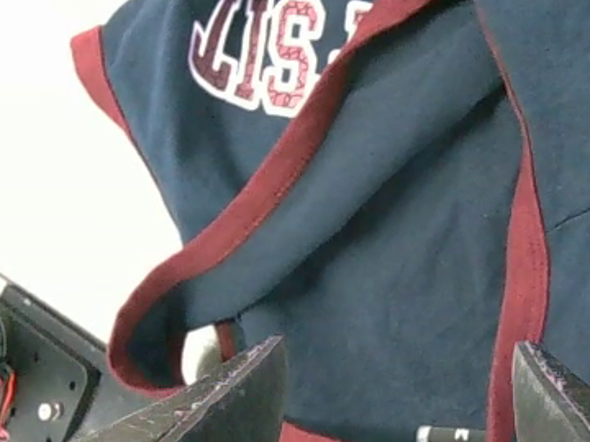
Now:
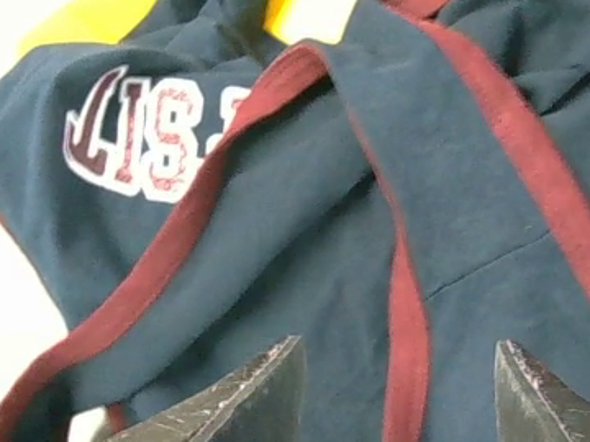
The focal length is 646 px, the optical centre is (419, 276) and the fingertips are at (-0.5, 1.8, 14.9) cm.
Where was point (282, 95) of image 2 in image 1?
[409, 5]
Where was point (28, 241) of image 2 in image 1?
[150, 151]
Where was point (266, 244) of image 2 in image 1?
[382, 163]
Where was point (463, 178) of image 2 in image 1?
out of view
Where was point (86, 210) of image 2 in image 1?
[206, 122]
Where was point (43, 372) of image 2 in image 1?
[158, 284]
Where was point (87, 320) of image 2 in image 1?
[200, 234]
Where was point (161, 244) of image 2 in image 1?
[276, 159]
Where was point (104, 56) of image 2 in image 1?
out of view
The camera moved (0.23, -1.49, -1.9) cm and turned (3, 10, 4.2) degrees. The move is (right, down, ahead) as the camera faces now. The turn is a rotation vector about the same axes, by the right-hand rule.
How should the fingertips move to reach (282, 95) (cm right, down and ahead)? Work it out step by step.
Same point in image 1: (409, 5)
Lens distortion: small
Corrected for the turn = (409, 5) rotated by (-3, -10, -4.2) degrees = (277, 44)
Parallax in y = 44 - 95 = -51 px
Pixels from centre = 44 - 276 = -232 px
Depth = (focal length × move down - pixels from centre × move ahead) / parallax = (646 × (-1.49) - (-232) × (-1.9)) / (-51) = (-962.54 - 440.8) / (-51) = -1403.34 / (-51) = 27.5 cm
Right of the camera = (x - centre x) × depth / focal length = (282 - 419) × 27.5 / 646 = -5.8 cm
Down from the camera = (y - centre y) × depth / focal length = (95 - 276) × 27.5 / 646 = -7.7 cm
Offset = (right, down, depth) - fingertips = (-5.8, -7.7, 27.5) - (-0.5, 1.8, 14.9) = (-5.3, -9.5, 12.6) cm
Between the fingers? no
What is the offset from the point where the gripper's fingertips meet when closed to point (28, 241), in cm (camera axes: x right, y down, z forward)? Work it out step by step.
Same point in image 1: (150, 151)
Lens distortion: small
Corrected for the turn = (150, 151) rotated by (-3, -10, -4.2) degrees = (1, 202)
Parallax in y = 202 - 241 = -39 px
Pixels from centre = 202 - 276 = -74 px
Depth = (focal length × move down - pixels from centre × move ahead) / parallax = (646 × (-1.49) - (-74) × (-1.9)) / (-39) = (-962.54 - 140.6) / (-39) = -1103.14 / (-39) = 28.3 cm
Right of the camera ≈ -17.4 cm
Down from the camera ≈ -1.6 cm
Offset = (right, down, depth) - fingertips = (-17.4, -1.6, 28.3) - (-0.5, 1.8, 14.9) = (-16.9, -3.4, 13.4) cm
Between the fingers? no
